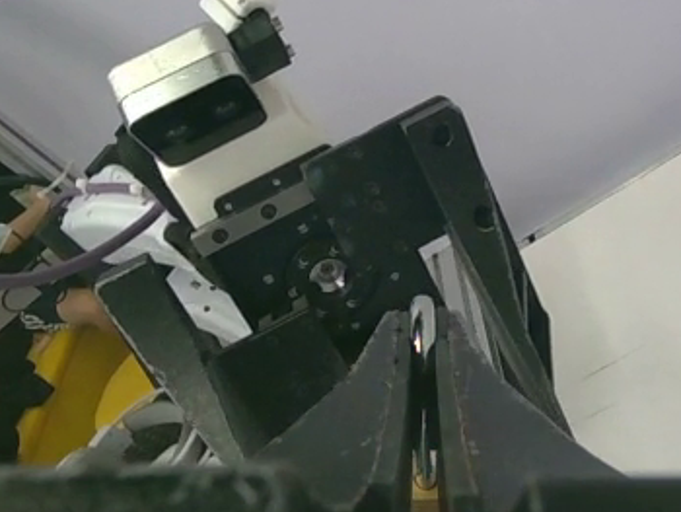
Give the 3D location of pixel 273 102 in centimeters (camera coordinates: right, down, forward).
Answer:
(-2.4, -5.6, 27.9)

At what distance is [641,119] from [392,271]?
0.65m

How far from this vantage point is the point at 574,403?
663mm

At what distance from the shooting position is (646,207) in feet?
2.46

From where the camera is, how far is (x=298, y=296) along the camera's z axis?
0.30m

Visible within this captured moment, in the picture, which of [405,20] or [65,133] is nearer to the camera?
[405,20]

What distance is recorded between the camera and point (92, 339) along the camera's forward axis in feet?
9.13

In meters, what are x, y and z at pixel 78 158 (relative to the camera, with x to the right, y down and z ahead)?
(-0.279, -0.105, 0.852)

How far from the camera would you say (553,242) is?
81.8 cm

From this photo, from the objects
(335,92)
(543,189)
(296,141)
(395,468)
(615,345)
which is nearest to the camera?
(395,468)

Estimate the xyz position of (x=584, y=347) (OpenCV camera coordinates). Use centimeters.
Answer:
(23.0, 8.6, 69.5)

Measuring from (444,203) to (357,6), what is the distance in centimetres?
54.1

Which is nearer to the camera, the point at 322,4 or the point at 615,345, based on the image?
the point at 615,345

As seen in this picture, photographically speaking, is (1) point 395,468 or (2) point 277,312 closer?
(1) point 395,468

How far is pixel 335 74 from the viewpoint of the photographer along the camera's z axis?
80.0cm

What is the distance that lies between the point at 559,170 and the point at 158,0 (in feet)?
1.55

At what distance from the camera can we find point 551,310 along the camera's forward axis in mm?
757

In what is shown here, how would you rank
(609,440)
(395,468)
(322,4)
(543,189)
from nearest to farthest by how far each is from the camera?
(395,468), (609,440), (322,4), (543,189)

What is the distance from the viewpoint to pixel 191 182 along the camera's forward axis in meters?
0.28

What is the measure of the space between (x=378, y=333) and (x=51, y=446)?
247.7 cm

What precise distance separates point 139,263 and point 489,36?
59.5 centimetres

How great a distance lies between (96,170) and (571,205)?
1.800 feet

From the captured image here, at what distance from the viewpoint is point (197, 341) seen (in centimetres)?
27.2
